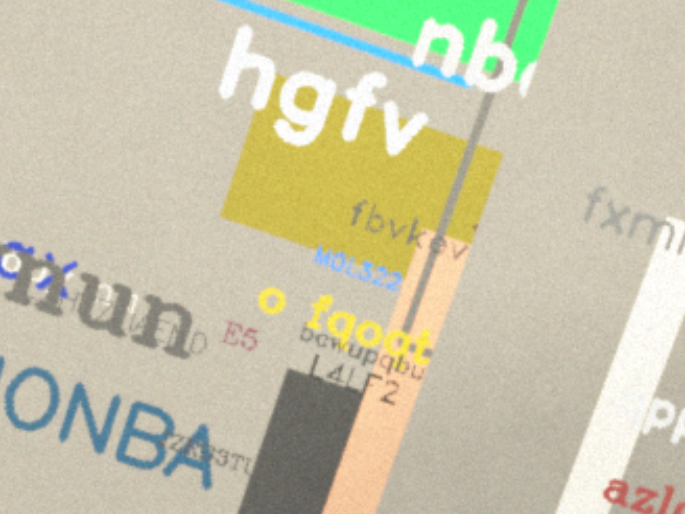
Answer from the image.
Give me the depth of the book at pixel (418, 197). (in cm) Format: JSON
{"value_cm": 17.3}
How far from the camera would you say the spot at pixel (475, 406) is, in cm? Format: JSON
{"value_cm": 17.8}
From this vantage point, how far off is the spot at pixel (539, 508), in cm? Format: JSON
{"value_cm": 18.0}
Tell me the distance from the viewpoint to the spot at pixel (74, 408). (in cm) Format: JSON
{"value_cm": 18.2}
How much distance separates the camera from the spot at pixel (608, 448), in cm? Format: JSON
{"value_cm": 17.7}
